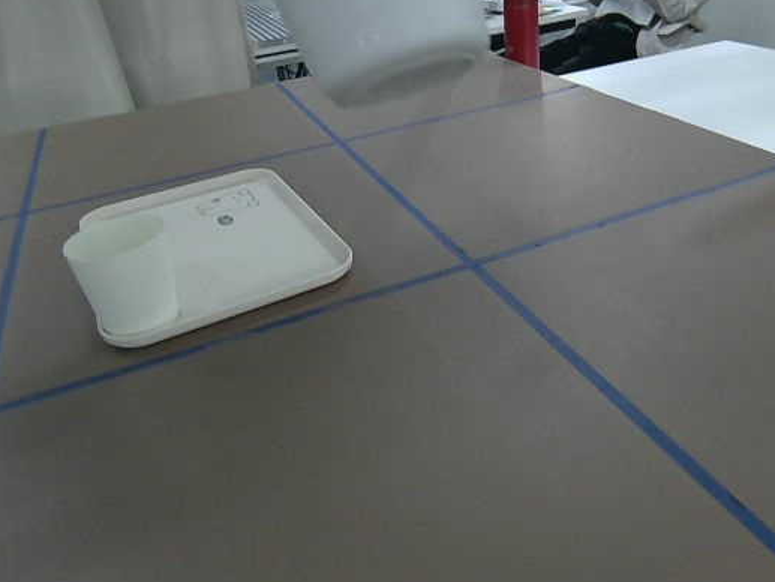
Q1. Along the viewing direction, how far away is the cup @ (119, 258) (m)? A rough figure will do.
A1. approximately 0.52 m

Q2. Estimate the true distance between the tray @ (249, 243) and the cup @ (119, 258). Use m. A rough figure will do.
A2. approximately 0.19 m

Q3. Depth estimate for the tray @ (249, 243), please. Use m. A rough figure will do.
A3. approximately 0.70 m

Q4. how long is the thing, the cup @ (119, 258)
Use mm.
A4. approximately 96 mm

